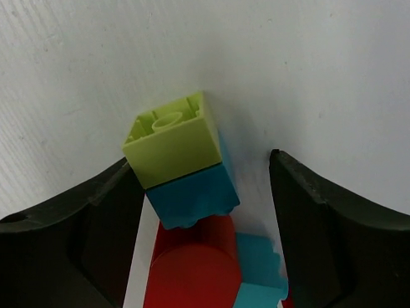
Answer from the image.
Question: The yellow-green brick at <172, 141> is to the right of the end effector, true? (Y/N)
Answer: N.

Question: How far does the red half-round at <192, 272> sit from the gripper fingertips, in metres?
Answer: Around 0.049 metres to the red half-round at <192, 272>.

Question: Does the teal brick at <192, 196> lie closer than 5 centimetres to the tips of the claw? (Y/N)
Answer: Y.

